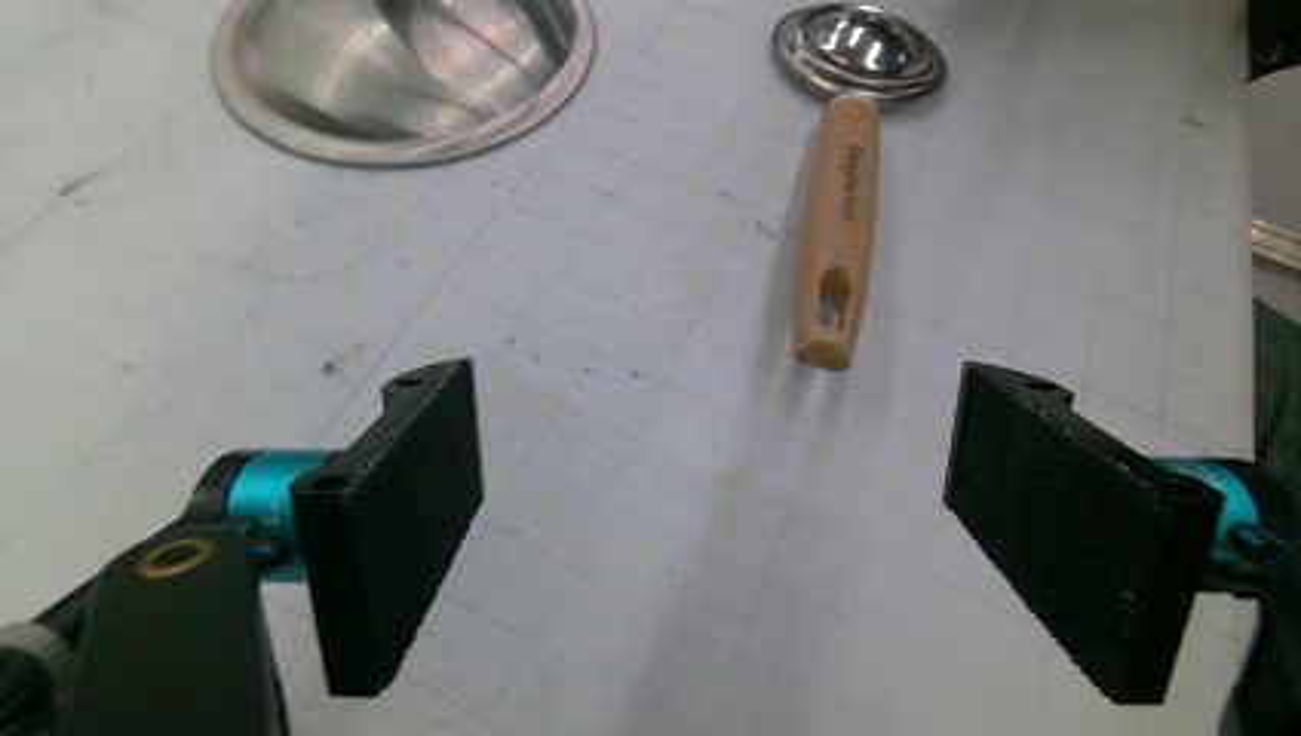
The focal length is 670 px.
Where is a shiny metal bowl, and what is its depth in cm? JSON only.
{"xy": [382, 84], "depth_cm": 25.0}
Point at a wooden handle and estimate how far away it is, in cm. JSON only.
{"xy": [839, 237], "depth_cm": 19.9}
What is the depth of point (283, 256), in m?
0.214
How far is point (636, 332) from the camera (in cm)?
20.9
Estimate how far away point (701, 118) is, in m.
0.258
